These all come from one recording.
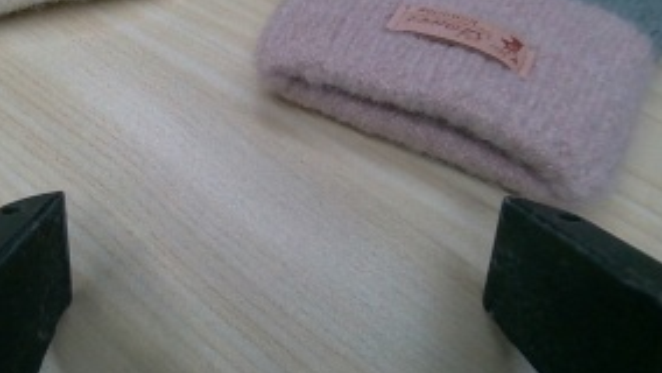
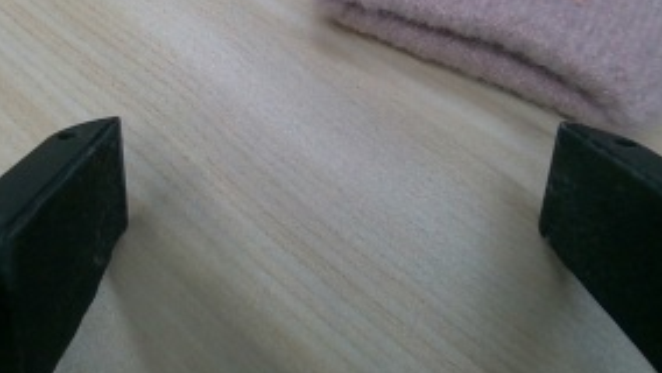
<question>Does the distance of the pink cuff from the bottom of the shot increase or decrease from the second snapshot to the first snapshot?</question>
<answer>Decrease.</answer>
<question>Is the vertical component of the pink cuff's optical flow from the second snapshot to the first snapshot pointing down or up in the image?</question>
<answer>Down.</answer>
